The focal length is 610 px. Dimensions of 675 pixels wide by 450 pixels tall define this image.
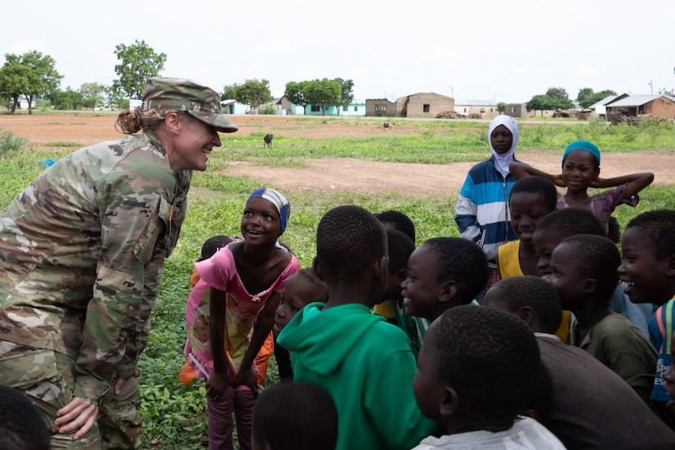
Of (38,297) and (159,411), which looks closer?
(38,297)

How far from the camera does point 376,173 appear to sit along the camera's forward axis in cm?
1628

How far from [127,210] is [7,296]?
556mm

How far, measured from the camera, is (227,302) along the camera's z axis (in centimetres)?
343

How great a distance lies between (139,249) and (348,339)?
97cm

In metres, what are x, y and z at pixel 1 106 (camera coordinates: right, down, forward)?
(-43.39, -15.26, 78.56)

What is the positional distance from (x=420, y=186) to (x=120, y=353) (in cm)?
1177

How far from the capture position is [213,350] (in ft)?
10.9

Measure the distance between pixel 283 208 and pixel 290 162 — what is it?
14.9 meters

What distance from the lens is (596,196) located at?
424 centimetres

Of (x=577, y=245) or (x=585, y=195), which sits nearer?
(x=577, y=245)

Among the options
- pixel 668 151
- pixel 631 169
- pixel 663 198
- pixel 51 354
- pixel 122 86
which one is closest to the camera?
pixel 51 354

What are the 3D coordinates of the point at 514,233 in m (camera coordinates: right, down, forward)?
(1.25, 0.06, 4.30)

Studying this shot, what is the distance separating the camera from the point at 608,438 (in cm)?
175

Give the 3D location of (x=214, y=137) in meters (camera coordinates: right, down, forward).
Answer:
(-0.54, -0.39, 2.67)

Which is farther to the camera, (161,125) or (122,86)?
(122,86)

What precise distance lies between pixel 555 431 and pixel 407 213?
823 cm

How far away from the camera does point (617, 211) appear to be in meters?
9.48

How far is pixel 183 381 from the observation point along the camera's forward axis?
4.05m

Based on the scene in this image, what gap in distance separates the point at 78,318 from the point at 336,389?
1237mm

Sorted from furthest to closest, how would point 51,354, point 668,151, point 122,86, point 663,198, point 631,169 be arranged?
point 122,86 → point 668,151 → point 631,169 → point 663,198 → point 51,354

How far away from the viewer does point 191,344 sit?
3.64 meters

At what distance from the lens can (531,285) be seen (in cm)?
225
